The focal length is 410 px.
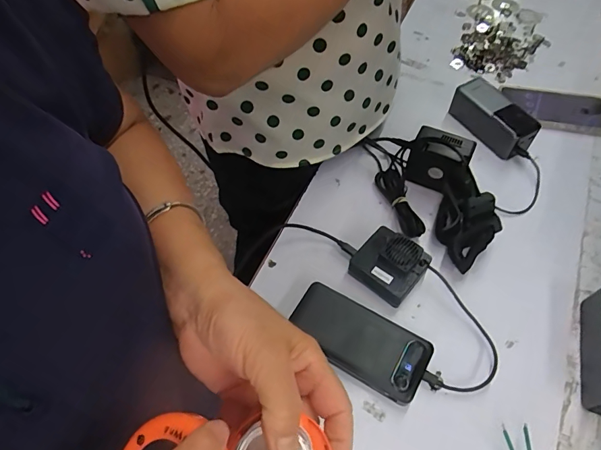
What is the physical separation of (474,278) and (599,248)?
177 mm

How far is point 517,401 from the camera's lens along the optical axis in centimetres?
43.1

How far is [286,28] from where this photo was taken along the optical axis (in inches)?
14.08

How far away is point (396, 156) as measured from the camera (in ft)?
1.927

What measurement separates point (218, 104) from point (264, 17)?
0.590 feet

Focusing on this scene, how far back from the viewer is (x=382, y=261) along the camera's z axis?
490 millimetres

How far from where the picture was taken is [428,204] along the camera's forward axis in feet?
1.908

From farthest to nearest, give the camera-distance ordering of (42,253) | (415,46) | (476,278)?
(415,46)
(476,278)
(42,253)

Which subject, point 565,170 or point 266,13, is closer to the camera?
point 266,13

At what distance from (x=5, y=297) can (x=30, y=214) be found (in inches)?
1.54

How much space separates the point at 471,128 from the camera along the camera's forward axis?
2.108ft

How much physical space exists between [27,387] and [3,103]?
0.135 meters

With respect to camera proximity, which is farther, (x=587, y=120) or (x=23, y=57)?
(x=587, y=120)

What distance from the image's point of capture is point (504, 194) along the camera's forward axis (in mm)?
581

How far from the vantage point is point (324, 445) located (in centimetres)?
24.5

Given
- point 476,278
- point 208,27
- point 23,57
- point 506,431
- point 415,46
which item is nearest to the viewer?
point 23,57

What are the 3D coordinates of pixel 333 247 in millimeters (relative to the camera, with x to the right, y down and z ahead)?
(44, 30, 548)

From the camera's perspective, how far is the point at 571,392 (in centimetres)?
44.4

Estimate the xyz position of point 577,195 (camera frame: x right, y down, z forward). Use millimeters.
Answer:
(399, -43, 590)

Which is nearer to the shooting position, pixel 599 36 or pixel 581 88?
pixel 581 88

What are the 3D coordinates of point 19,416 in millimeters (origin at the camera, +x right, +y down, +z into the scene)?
(-135, 92, 199)

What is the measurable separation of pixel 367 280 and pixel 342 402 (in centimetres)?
26.2

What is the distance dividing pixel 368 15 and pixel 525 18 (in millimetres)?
574
